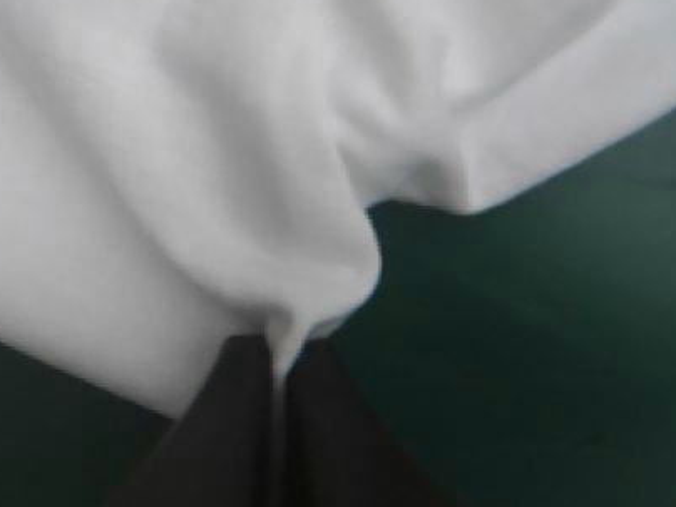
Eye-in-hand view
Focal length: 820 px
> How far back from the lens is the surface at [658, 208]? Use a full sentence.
The range from the camera to the surface at [658, 208] is 5 inches.
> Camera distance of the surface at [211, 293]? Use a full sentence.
The camera's distance to the surface at [211, 293] comes out to 5 inches.
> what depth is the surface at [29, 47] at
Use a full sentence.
Seen from the camera, the surface at [29, 47] lies at a depth of 5 inches.
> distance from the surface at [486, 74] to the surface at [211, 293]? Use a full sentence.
The Euclidean distance from the surface at [486, 74] to the surface at [211, 293] measures 2 inches.
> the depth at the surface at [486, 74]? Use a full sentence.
The surface at [486, 74] lies at roughly 4 inches from the camera.
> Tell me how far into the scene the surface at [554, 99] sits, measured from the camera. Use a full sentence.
Seen from the camera, the surface at [554, 99] lies at a depth of 5 inches.
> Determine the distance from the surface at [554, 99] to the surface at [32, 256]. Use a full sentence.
The 3D distance between the surface at [554, 99] and the surface at [32, 256] comes to 3 inches.
